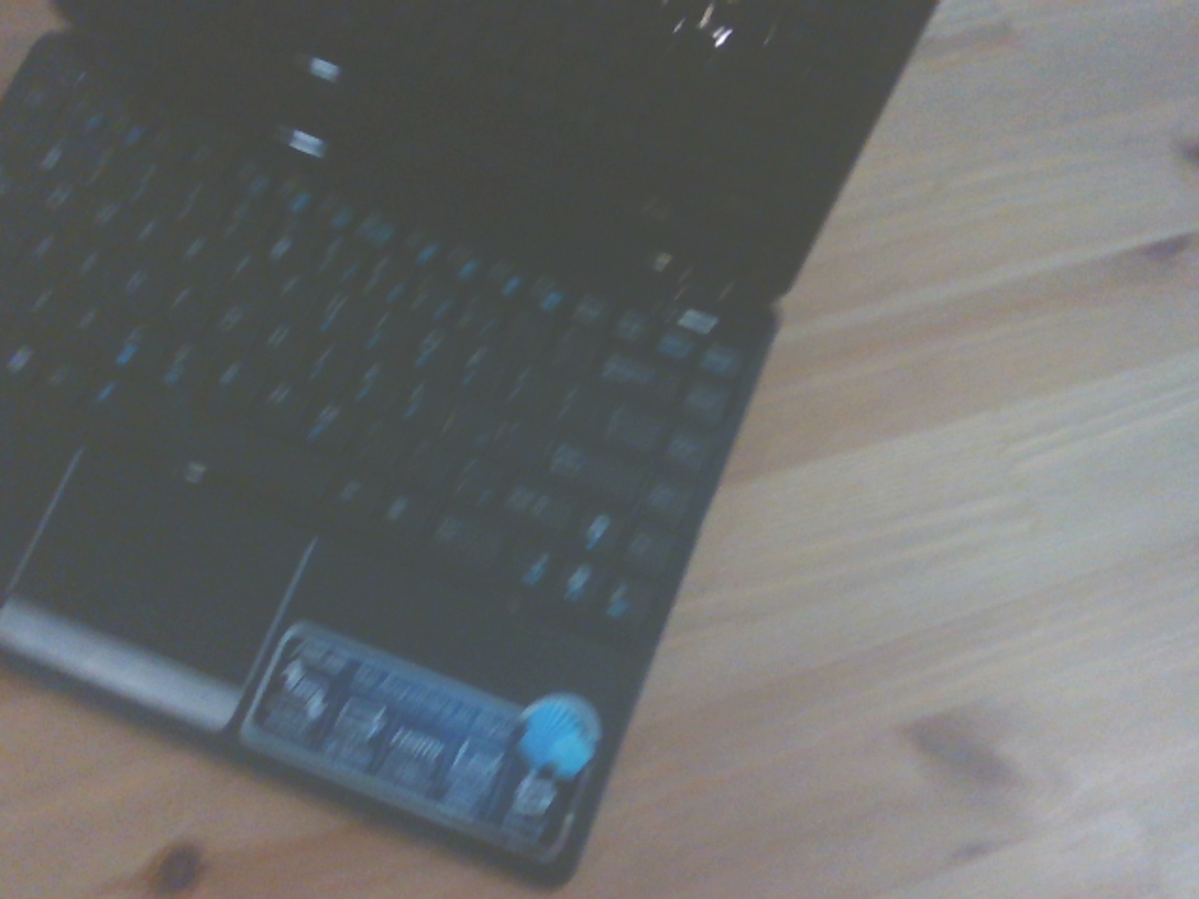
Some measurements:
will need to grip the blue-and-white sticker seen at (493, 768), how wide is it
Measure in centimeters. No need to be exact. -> 4 centimeters.
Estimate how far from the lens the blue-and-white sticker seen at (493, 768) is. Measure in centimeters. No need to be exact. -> 36 centimeters.
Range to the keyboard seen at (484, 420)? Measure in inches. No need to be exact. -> 16 inches.
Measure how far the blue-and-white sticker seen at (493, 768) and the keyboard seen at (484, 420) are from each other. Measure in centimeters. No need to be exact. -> 12 centimeters.
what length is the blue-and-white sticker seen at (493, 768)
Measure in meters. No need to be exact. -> 0.11 meters.
